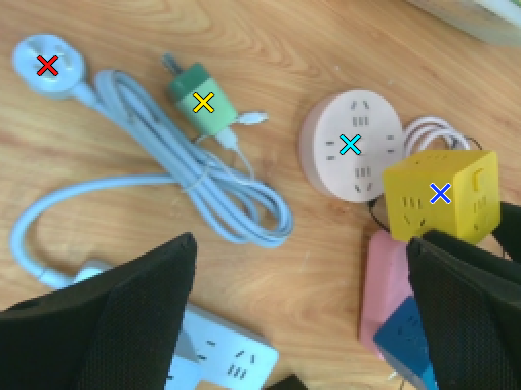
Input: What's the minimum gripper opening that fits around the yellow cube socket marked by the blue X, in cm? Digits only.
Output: 8
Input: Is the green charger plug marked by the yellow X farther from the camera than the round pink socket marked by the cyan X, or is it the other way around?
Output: round pink socket
